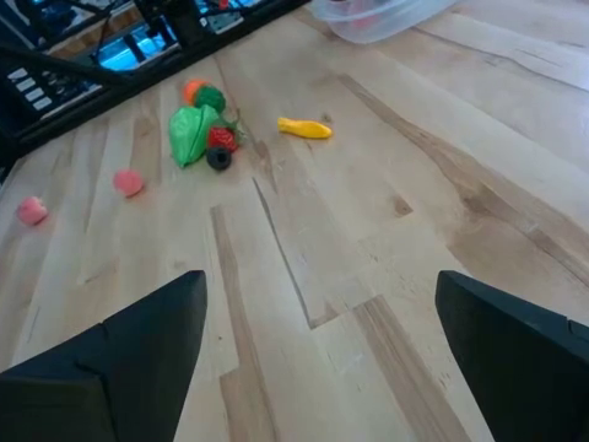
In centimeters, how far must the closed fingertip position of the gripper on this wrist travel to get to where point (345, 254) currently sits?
14.3

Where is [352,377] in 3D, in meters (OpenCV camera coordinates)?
(0.029, 0.076, 0.194)

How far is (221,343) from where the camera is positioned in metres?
0.24

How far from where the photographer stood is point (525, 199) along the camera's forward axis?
0.23 m

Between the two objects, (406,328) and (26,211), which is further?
(26,211)

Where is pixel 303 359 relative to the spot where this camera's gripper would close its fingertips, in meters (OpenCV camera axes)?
(-0.006, 0.054, 0.102)

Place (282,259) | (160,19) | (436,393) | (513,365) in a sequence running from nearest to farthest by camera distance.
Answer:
(513,365)
(436,393)
(282,259)
(160,19)

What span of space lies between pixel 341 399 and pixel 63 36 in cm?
186.4

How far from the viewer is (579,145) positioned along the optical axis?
23.8 centimetres

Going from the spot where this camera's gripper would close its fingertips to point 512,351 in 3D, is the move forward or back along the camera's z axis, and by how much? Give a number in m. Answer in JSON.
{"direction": "back", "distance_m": 0.028}

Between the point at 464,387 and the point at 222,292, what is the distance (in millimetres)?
157

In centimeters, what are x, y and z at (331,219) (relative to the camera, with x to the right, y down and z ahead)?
(2.6, -0.1, 27.7)

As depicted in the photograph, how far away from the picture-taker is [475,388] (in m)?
0.09

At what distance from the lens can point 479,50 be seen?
352 millimetres

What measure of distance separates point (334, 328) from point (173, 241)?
0.563 feet

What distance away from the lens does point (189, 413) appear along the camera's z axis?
215mm

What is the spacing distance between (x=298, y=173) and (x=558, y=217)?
186mm

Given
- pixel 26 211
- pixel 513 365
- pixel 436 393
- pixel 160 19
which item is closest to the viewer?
pixel 513 365

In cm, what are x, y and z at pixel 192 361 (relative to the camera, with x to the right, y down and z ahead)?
(-2.3, 3.1, 8.8)

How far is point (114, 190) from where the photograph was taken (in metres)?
0.44

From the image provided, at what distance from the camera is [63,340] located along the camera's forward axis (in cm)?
29.7

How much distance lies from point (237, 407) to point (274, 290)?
7.2 centimetres

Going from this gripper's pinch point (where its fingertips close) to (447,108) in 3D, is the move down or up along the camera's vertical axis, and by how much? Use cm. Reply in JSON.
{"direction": "up", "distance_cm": 10.7}

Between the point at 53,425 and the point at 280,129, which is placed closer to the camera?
the point at 53,425

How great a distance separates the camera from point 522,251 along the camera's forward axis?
0.20 m

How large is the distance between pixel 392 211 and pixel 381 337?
0.291 ft

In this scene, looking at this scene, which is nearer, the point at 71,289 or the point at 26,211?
the point at 71,289
